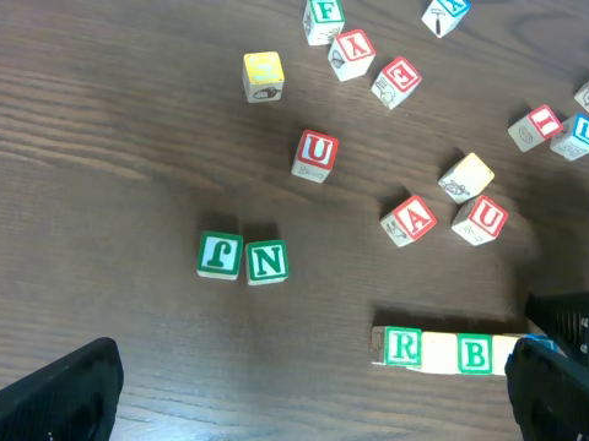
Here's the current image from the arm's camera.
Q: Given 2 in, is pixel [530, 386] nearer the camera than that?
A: Nope.
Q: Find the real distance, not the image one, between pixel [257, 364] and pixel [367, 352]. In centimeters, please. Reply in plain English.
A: In the real scene, pixel [257, 364] and pixel [367, 352] are separated by 9.0 cm, point to point.
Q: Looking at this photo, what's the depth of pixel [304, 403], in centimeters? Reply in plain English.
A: The distance between the lens and pixel [304, 403] is 30.6 cm.
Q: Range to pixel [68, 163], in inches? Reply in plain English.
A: In this image, the depth of pixel [68, 163] is roughly 12.7 in.
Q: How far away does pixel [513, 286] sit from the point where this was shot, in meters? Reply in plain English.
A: Pixel [513, 286] has a depth from the camera of 0.361 m.
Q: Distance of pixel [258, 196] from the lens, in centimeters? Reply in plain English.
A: The estimated depth of pixel [258, 196] from the camera is 34.3 cm.
